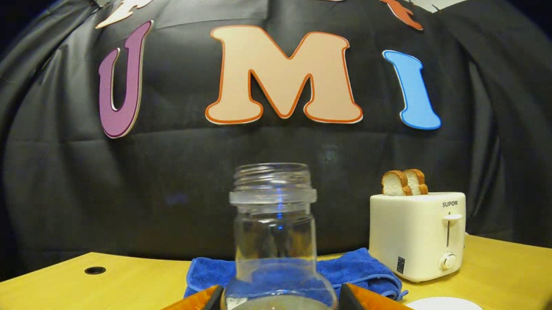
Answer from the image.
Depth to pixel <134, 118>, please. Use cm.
Pixel <134, 118> sits about 42.3 cm away.
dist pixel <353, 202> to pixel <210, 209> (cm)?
Estimated: 34.5 cm.
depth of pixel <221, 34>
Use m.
It's 0.518 m away.
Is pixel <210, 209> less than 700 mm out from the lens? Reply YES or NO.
YES
